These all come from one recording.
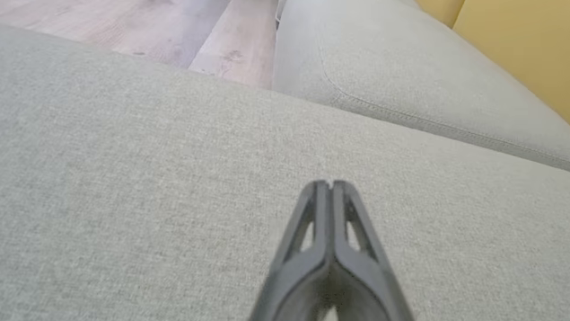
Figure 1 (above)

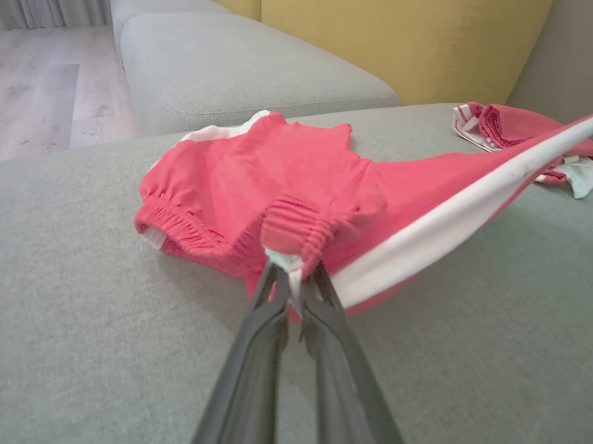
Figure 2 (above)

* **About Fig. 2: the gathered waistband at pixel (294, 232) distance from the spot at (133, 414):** 132 millimeters
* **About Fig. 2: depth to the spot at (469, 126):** 423 millimeters
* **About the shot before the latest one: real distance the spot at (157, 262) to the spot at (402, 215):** 157 millimeters
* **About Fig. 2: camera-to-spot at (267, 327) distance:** 73 millimeters
